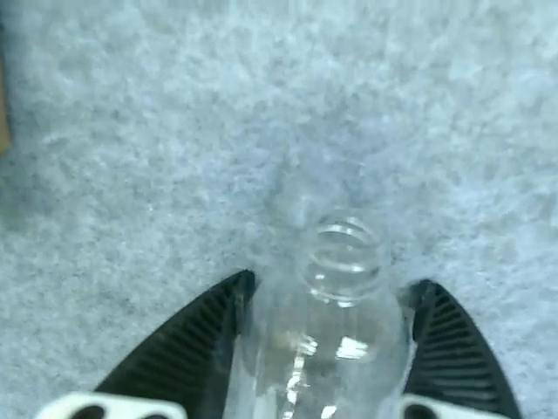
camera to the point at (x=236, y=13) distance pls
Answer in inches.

3.3 inches.

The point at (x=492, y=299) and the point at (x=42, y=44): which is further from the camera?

The point at (x=492, y=299).

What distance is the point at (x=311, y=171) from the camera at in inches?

3.9 inches.

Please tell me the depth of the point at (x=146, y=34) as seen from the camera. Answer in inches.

3.4 inches.

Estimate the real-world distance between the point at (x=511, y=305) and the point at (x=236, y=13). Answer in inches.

4.2 inches.

